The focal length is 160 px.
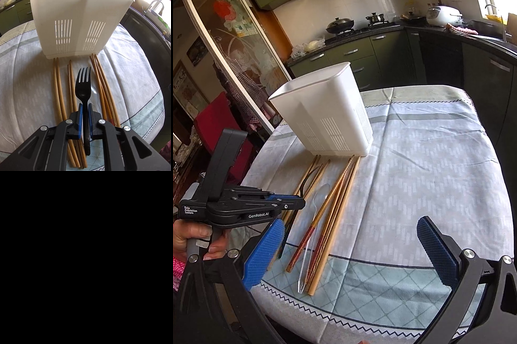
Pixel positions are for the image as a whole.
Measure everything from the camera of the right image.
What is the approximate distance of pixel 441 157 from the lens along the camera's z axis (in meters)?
0.231

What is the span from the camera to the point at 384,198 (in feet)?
0.752

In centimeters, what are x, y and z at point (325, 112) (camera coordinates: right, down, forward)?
(-2.9, -8.7, 22.4)

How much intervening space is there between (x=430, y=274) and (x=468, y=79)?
105.5 centimetres

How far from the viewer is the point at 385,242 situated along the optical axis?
7.50 inches

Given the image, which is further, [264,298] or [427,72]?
[427,72]

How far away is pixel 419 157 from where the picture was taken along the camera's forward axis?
0.246 m

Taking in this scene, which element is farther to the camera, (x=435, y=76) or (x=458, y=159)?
(x=435, y=76)

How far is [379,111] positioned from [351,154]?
144mm

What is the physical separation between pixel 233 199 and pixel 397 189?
0.217m

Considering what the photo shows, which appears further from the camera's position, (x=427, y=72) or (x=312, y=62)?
(x=312, y=62)

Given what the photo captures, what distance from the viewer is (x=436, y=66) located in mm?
944

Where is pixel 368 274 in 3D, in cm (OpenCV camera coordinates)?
(2.9, 12.8, 17.2)

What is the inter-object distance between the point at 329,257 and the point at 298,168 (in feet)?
0.664

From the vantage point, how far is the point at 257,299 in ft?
0.617

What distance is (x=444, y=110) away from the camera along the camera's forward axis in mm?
289

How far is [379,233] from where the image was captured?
0.659 ft
